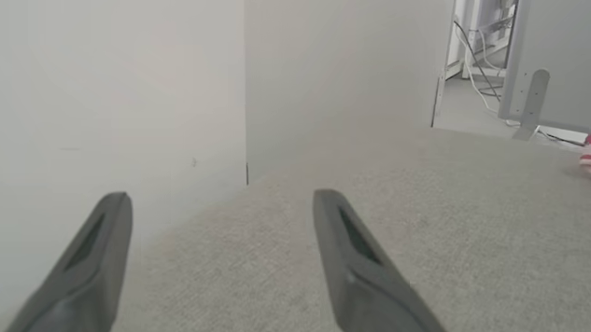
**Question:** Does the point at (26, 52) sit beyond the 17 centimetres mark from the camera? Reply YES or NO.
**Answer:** YES

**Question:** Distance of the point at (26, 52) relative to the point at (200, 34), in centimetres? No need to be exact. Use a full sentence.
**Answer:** The point at (26, 52) lies at a distance from the point at (200, 34) of about 21 centimetres.

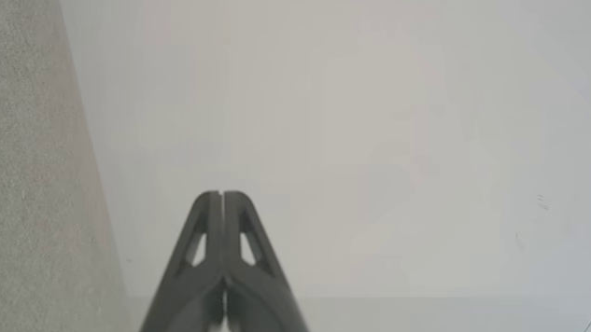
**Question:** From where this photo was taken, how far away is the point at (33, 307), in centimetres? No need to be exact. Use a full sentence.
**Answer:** The distance from the camera to the point at (33, 307) is 27 centimetres.

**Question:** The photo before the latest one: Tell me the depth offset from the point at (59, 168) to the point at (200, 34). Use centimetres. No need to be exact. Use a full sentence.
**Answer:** The offset in depth of the point at (200, 34) relative to the point at (59, 168) is 11 centimetres.

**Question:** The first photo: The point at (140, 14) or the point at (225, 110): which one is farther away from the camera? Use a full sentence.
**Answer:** Comparing the point at (140, 14) with the point at (225, 110), the object at greater depth is the point at (225, 110).

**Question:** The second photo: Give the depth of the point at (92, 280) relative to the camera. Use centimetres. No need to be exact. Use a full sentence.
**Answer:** The point at (92, 280) lies at roughly 41 centimetres from the camera.

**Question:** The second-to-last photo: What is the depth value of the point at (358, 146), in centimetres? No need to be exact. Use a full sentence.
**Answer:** The point at (358, 146) appears at a camera distance of 47 centimetres.

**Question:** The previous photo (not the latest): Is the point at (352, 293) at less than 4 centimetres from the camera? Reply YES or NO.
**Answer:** NO

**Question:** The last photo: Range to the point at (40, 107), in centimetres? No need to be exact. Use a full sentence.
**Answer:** The point at (40, 107) is at a depth of 29 centimetres.

